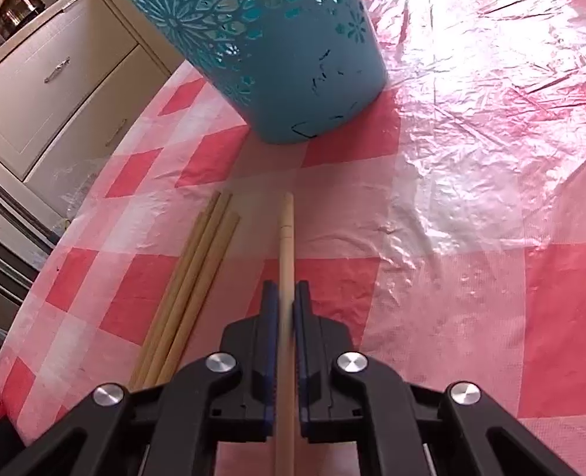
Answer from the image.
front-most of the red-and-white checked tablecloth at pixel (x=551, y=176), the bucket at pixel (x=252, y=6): the red-and-white checked tablecloth
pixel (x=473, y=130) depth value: 0.15 metres
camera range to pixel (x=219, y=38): 0.15 metres
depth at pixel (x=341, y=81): 0.18 metres
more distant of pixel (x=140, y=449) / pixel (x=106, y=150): pixel (x=106, y=150)
